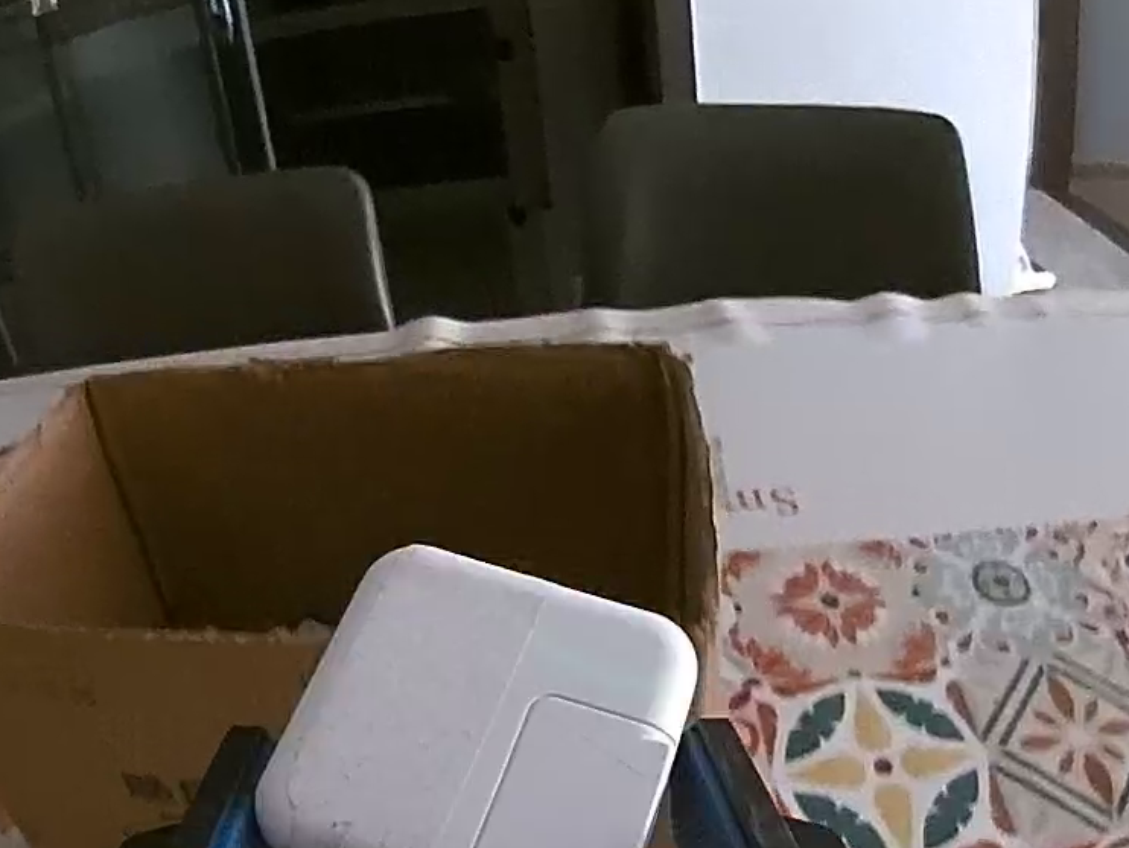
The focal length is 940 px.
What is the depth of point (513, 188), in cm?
167.4
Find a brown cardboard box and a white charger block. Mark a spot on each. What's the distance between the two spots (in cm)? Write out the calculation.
Brown cardboard box: pixel (143, 585), depth ≈ 38.8 cm
White charger block: pixel (473, 757), depth ≈ 10.0 cm
Difference in the image plane ≈ 14.3 cm
Depth difference = 38.8 − 10.0 = 28.8 cm
Distance = √(difference in the image plane² + depth difference²) = √(14.3² + 28.8²) = 32.2 cm
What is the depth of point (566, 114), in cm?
158.0
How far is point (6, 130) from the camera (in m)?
1.519
